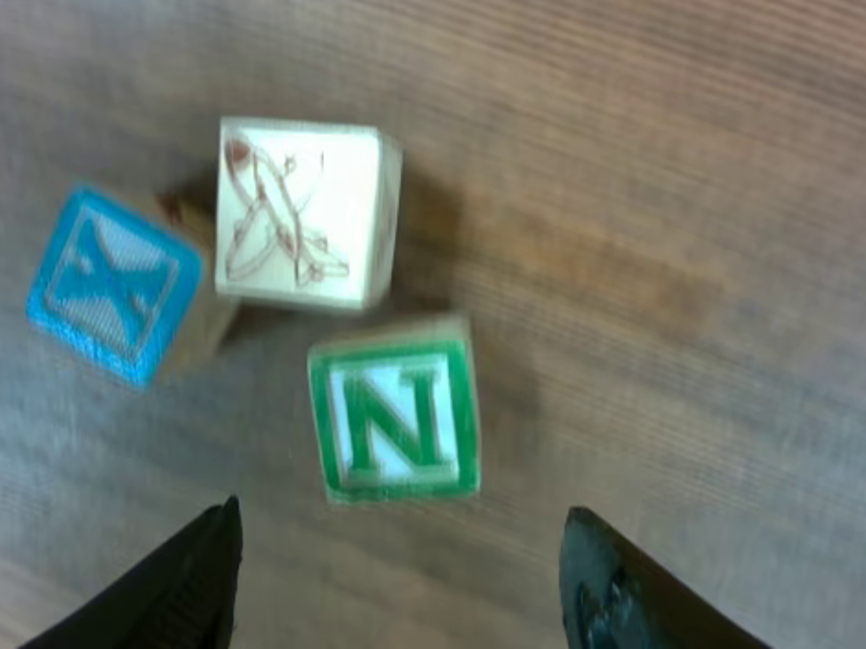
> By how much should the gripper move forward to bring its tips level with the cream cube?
33 mm
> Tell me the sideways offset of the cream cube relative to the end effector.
Left 16 mm
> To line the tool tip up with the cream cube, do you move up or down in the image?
Up
